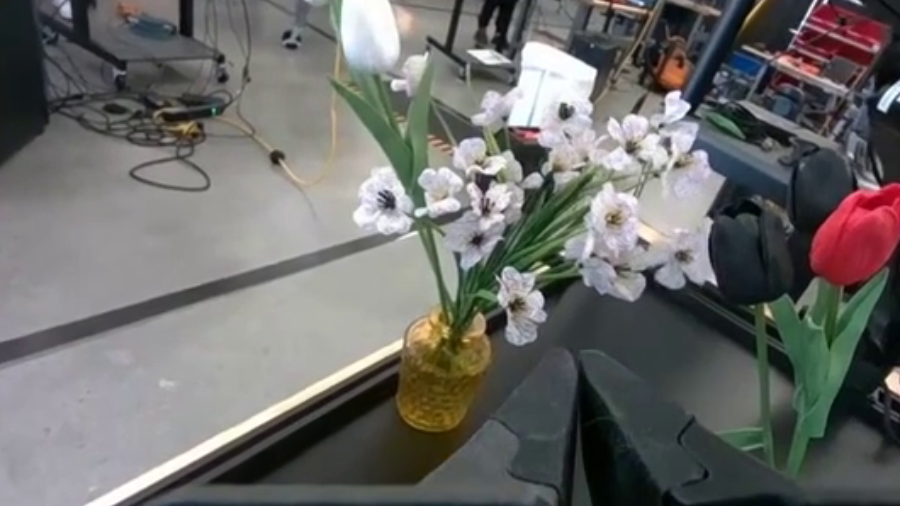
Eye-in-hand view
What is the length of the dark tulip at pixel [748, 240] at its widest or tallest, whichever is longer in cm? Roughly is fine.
5 cm

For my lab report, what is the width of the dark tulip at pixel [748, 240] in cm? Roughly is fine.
3 cm

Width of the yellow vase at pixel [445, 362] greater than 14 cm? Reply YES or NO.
NO

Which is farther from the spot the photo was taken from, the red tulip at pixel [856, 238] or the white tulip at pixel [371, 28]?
the white tulip

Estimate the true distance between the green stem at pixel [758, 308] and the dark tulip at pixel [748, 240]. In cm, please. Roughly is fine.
4 cm

